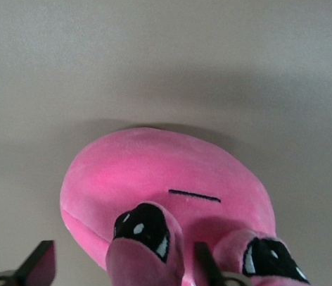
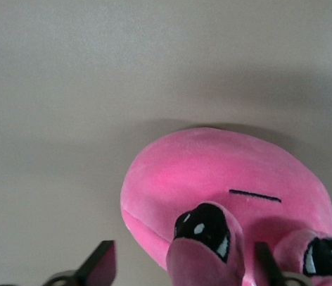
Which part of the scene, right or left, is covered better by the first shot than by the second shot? right
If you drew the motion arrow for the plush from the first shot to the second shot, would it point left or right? right
